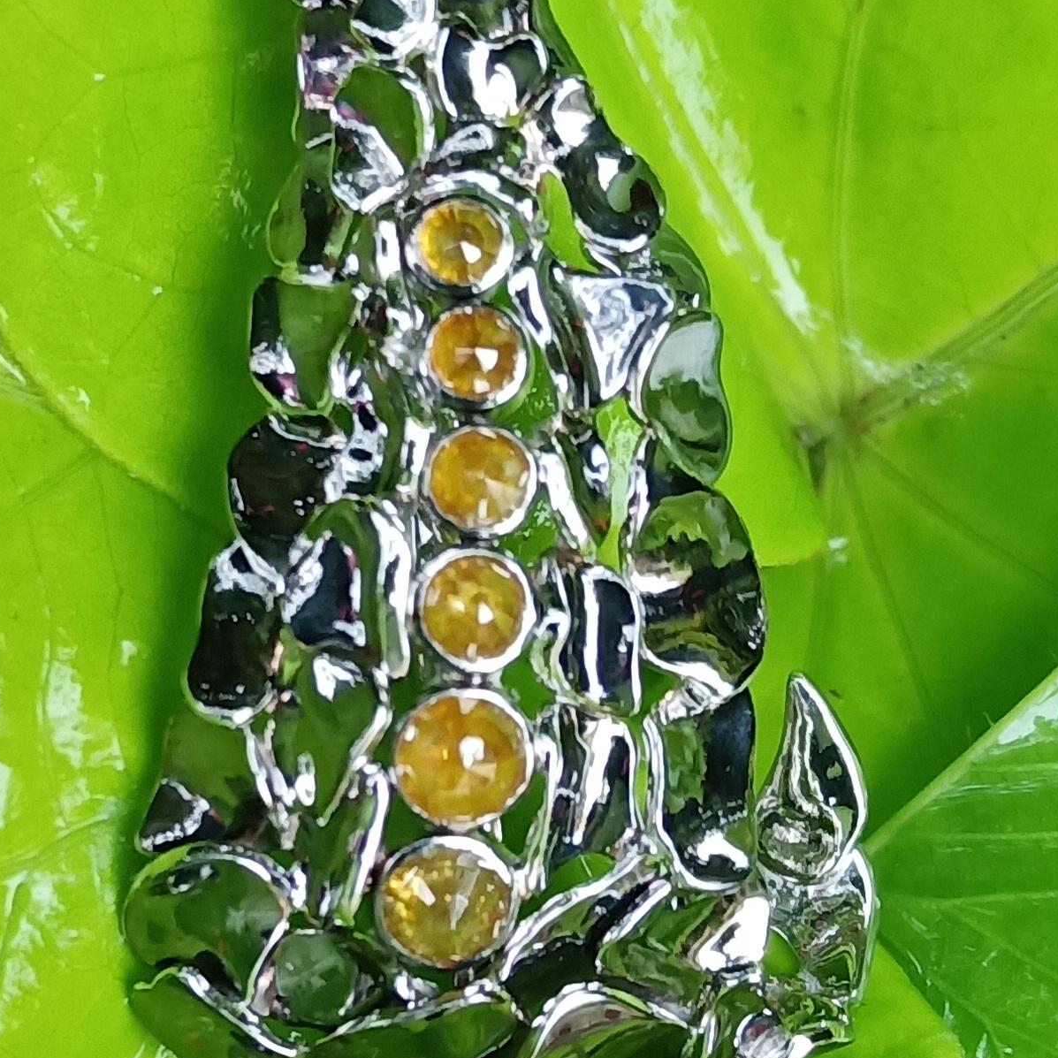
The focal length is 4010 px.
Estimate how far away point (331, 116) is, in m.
0.172
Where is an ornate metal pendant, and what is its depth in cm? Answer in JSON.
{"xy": [477, 626], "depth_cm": 17.8}
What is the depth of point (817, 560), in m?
0.197
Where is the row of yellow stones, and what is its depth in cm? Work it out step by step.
Location: (460, 613)
Opposite edges: (445, 968), (477, 202)
Span in pixels = sqrt((477 - 445)^2 + (968 - 202)^2) = 767 px
Real span ≈ 3.4 cm
Depth = focal length * real span / span in pixels = 4010 * 3.4 / 767 = 17.8 cm
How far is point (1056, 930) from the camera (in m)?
0.184
